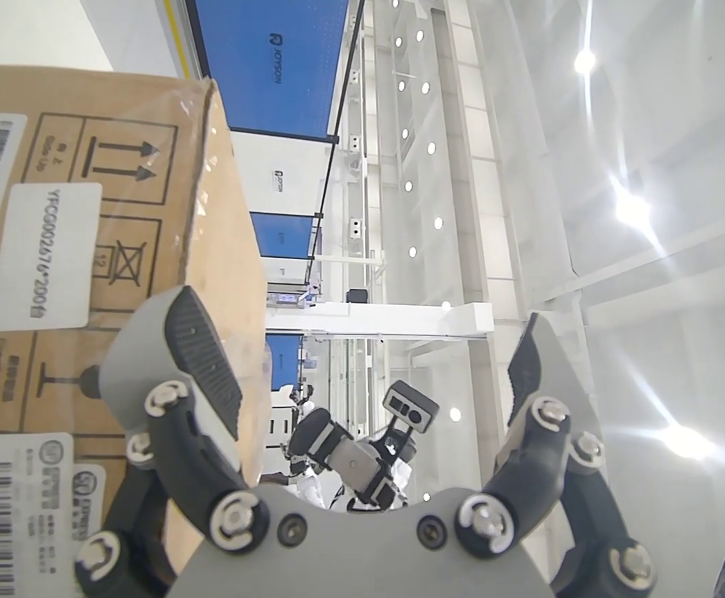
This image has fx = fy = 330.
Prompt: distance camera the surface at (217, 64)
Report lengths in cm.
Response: 221 centimetres

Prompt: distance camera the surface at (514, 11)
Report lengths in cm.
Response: 452 centimetres

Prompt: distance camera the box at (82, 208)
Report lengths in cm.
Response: 15 centimetres

